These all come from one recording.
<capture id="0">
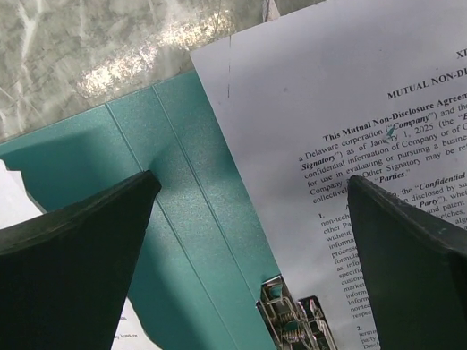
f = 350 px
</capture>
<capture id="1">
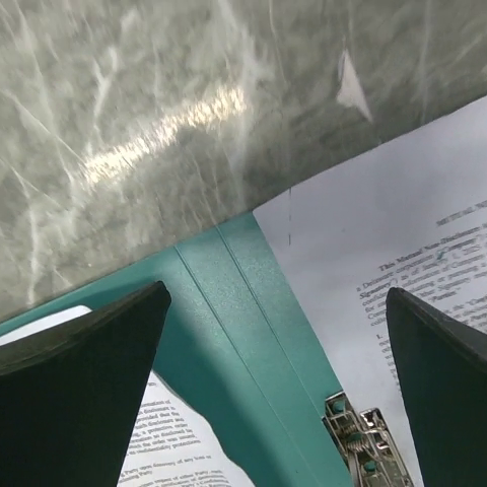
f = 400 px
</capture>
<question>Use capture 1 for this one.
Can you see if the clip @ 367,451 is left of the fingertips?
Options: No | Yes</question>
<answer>No</answer>
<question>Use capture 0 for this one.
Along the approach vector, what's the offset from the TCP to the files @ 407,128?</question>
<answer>1.3 centimeters</answer>
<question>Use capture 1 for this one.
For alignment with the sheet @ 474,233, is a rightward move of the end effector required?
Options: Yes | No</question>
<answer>Yes</answer>
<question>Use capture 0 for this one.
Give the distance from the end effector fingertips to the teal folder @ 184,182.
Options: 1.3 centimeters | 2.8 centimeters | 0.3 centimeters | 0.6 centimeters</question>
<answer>2.8 centimeters</answer>
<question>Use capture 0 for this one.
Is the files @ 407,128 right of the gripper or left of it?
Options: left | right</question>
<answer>right</answer>
